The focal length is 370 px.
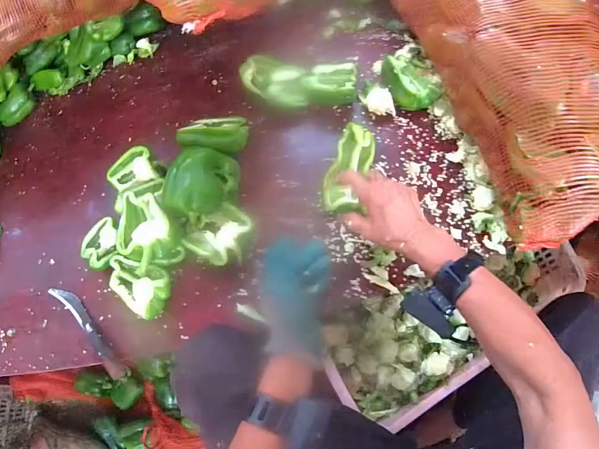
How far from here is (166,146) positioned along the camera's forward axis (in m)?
0.60

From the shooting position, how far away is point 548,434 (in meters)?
0.21

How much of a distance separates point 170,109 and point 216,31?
0.23 m

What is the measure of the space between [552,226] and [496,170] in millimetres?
117

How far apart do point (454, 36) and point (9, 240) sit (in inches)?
33.56

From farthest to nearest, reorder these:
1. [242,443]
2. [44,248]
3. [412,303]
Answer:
[44,248] → [412,303] → [242,443]

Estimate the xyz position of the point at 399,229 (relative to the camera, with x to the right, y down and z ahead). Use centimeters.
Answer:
(11.5, 0.6, 40.7)

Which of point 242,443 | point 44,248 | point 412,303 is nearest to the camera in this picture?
point 242,443

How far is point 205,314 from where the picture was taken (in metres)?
0.49

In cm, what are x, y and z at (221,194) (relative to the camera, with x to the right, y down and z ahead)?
(-10.8, -4.1, 50.1)

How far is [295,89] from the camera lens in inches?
22.64

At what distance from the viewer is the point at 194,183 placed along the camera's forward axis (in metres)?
0.46

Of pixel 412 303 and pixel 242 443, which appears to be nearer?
pixel 242 443

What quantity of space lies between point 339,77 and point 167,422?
742 mm

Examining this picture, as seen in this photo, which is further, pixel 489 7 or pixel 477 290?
pixel 489 7

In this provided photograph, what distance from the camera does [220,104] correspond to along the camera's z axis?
24.69 inches

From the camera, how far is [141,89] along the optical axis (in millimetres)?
637

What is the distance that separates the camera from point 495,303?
31.2 cm

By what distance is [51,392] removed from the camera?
0.69 metres

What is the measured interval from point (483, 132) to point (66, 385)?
1010 millimetres

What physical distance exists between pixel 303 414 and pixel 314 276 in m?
0.18

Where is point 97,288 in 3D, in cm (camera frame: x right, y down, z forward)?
(-31.4, 10.2, 50.2)

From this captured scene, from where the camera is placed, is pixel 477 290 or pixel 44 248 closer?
pixel 477 290
